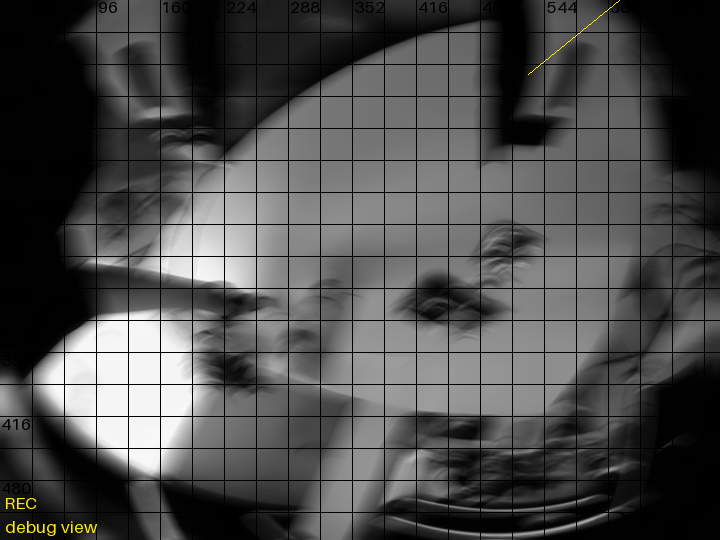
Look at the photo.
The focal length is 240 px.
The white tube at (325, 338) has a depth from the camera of 35 cm.
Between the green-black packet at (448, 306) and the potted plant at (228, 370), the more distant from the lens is the potted plant.
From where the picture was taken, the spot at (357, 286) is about 42 cm away.
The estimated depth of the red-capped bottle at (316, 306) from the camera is 33 cm.
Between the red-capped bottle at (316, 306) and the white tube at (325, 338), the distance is 5 cm.
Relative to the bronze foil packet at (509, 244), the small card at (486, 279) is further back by 5 cm.
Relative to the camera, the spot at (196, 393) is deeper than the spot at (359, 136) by 164 cm.
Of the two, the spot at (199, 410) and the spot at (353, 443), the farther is the spot at (353, 443).
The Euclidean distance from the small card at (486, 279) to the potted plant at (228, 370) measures 107 cm.
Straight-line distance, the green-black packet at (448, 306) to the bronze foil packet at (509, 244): 15 cm.
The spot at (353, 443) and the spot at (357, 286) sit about 296 cm from each other.
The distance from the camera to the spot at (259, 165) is 31 cm.
